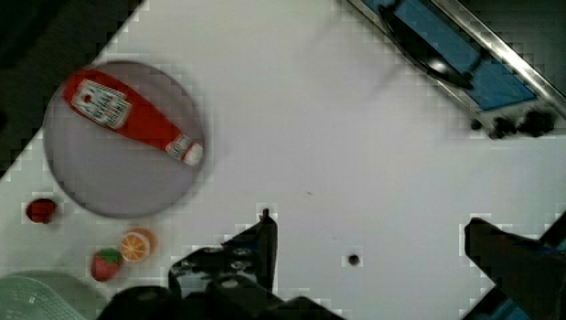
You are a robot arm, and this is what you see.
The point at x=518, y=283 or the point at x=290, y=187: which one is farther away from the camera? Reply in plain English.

Of the two, the point at x=518, y=283 and the point at x=290, y=187, the farther is the point at x=290, y=187.

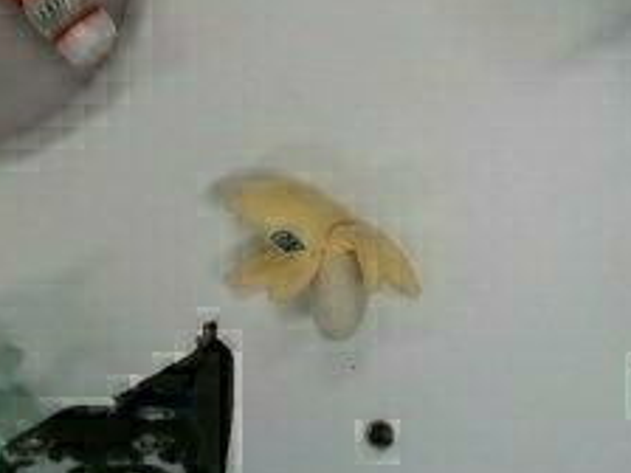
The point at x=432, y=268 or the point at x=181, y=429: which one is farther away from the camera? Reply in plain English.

Of the two, the point at x=432, y=268 and the point at x=181, y=429, the farther is the point at x=432, y=268.

